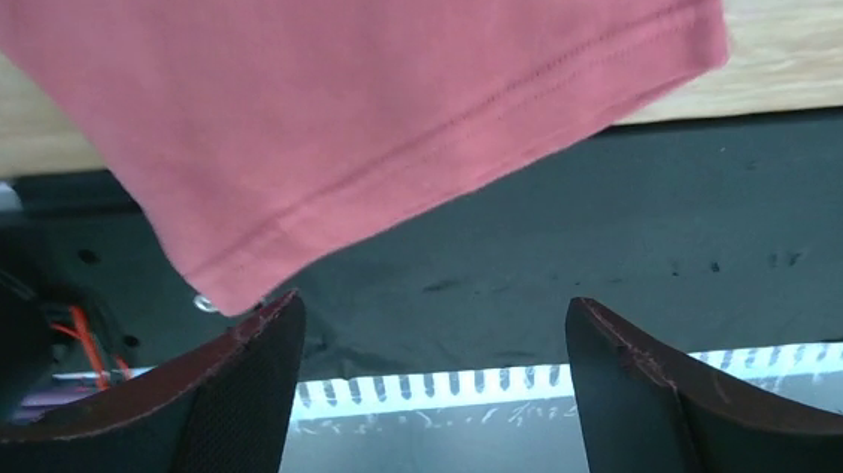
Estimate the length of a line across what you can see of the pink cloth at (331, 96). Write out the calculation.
Physical size ~ 18.9 cm
Edge pixels: (51, 96), (657, 96)
Size in pixels = 657 - 51 = 606 px
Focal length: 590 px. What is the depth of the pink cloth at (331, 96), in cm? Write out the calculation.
Depth = focal length * physical size / size in pixels = 590 * 18.9 / 606 = 18.4 cm
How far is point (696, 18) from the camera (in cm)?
17.5
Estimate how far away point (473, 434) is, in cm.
27.6
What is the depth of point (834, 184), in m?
0.209
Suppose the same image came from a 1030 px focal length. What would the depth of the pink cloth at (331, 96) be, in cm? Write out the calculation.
Depth = focal length * physical size / size in pixels = 1030 * 18.9 / 606 = 32.1 cm
